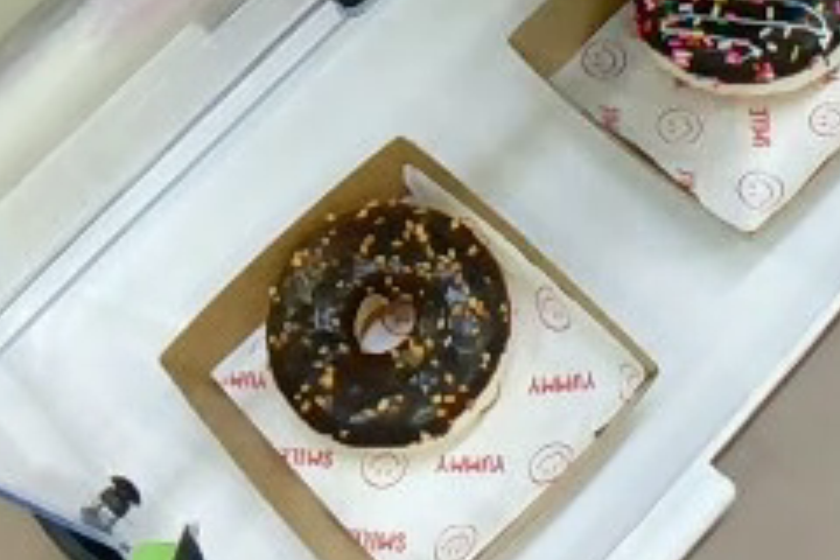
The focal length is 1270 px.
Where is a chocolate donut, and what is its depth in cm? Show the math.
Location: (390, 257)
Opposite edges: (267, 323), (509, 323)
Apparent span = 509 − 267 = 242 px
True span ≈ 9.1 cm
Distance = focal length × true span ÷ apparent span = 1270 × 9.1 ÷ 242 = 47.8 cm
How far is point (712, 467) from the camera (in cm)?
42.6
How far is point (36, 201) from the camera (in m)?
0.512
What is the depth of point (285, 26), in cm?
54.9
